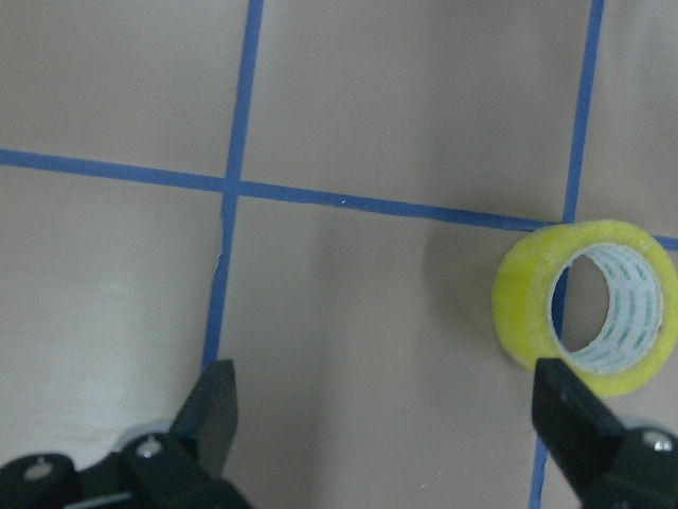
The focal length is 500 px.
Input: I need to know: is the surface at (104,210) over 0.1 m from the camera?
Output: yep
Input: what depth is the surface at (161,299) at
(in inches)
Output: 12.6 in
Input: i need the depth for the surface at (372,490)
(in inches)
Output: 13.3 in
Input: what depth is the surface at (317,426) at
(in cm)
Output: 33.4 cm
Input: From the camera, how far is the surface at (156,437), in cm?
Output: 10.3 cm
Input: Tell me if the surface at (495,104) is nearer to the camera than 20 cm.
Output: nope
